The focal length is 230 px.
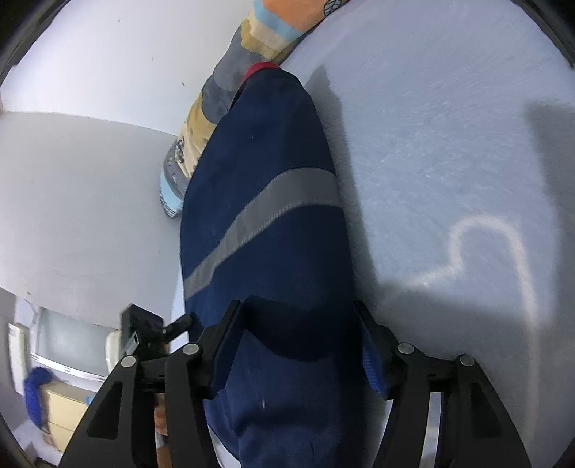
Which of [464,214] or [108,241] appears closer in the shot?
[464,214]

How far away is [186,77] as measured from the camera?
761mm

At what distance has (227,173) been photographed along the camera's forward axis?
0.654ft

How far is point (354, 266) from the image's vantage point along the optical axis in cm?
12.1

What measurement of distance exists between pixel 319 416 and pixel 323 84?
274 millimetres

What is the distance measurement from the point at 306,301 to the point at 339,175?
0.089 metres

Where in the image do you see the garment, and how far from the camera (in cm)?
(274, 149), 14.9 cm

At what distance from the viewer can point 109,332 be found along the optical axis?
0.748m

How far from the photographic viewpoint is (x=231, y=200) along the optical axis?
0.599ft

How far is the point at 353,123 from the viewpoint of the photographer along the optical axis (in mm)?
147

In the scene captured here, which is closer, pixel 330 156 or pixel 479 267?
pixel 479 267

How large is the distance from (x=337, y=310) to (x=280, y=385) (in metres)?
0.052

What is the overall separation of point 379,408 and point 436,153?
0.127m

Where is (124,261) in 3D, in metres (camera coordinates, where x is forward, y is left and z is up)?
(0.746, 0.664, -0.099)

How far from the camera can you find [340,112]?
0.534 feet

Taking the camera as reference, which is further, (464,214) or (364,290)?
(364,290)

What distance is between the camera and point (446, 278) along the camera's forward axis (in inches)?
2.89

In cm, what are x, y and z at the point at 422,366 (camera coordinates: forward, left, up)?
(5.7, -4.6, -4.4)
